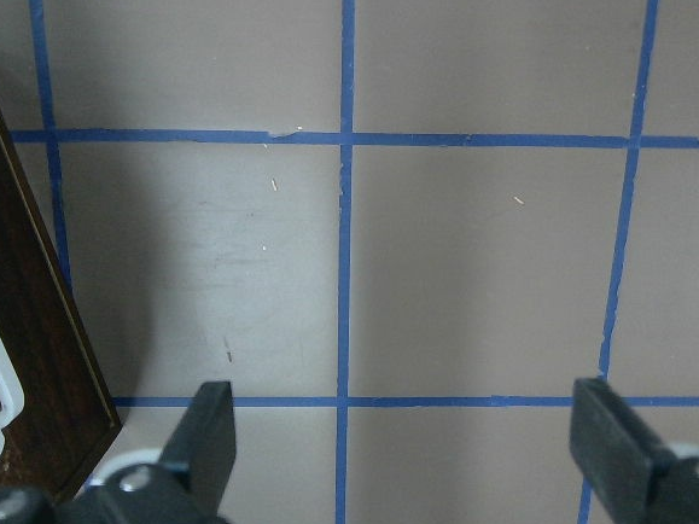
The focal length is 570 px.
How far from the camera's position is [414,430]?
1.722 ft

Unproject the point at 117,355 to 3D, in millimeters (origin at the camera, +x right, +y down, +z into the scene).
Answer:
(-204, 82, 502)

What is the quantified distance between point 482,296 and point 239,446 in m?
0.261

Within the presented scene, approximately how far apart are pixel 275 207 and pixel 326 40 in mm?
137

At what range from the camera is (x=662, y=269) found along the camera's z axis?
1.597ft

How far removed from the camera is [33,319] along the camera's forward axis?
42.6 cm

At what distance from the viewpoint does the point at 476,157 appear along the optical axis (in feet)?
1.512

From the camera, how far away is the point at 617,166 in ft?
1.520

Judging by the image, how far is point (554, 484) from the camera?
0.542 metres

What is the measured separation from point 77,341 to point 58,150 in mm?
157

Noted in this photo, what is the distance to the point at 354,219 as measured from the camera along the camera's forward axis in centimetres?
47.3

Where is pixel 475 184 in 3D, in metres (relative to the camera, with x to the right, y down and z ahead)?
(0.104, -0.065, 0.467)

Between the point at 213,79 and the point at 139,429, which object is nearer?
the point at 213,79

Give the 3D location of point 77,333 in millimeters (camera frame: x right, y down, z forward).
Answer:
(-228, 60, 479)

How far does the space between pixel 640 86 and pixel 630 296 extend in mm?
178

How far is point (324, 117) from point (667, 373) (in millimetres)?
385

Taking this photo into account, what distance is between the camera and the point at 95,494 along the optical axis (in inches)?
3.97

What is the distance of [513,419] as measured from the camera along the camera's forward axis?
0.523m

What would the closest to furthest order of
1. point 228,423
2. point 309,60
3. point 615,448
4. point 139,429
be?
point 615,448 → point 228,423 → point 309,60 → point 139,429

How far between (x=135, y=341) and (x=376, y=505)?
273 millimetres

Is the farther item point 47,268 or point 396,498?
point 396,498

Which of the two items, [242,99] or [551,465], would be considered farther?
[551,465]

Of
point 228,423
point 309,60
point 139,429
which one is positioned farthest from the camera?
point 139,429
